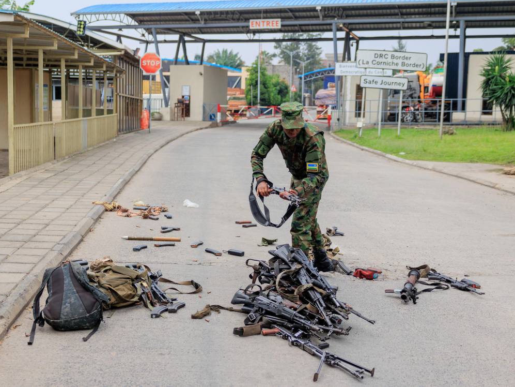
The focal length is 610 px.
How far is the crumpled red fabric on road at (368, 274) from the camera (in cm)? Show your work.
Edge pixels: (353, 271), (379, 275)
True size ≈ 27.6 cm
Apparent size = √((379 − 353)² + (275 − 271)²) = 26 px
Depth = focal length × true size ÷ apparent size = 610 × 27.6 ÷ 26 = 647.5 cm
